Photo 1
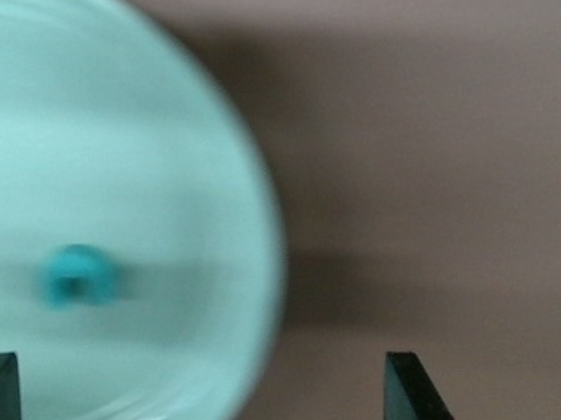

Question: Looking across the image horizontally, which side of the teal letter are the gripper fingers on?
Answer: Right

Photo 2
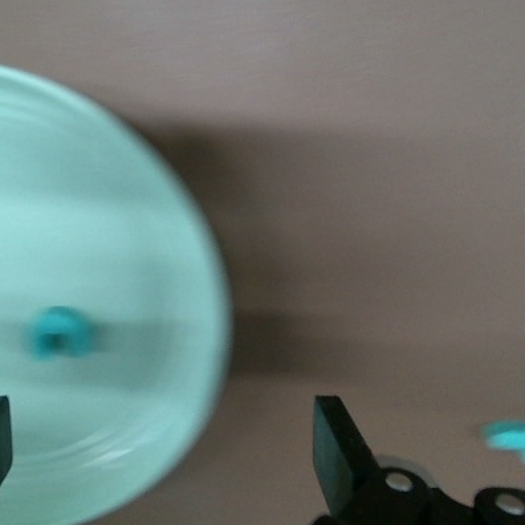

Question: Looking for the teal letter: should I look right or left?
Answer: Left

